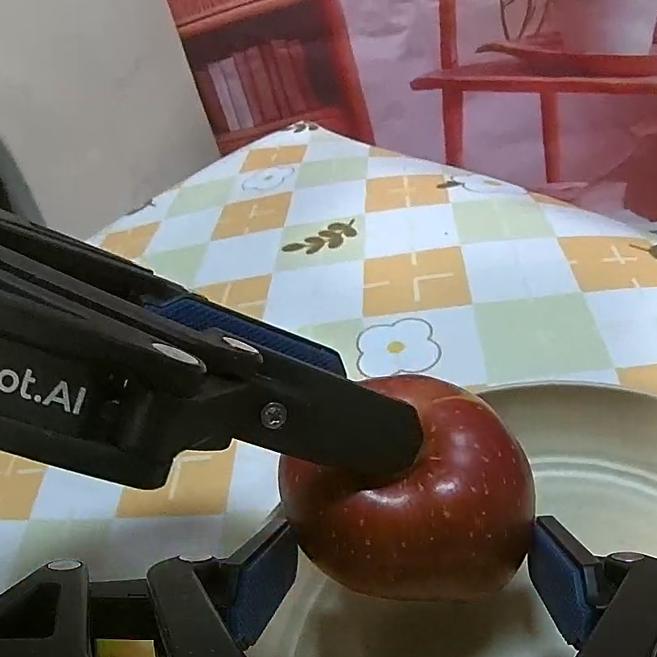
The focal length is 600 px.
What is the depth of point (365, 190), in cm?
40.7
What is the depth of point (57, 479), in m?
0.26
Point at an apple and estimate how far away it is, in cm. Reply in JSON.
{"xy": [446, 530], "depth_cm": 12.1}
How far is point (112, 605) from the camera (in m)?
0.09
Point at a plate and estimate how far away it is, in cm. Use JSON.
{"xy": [642, 472], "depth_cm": 19.7}
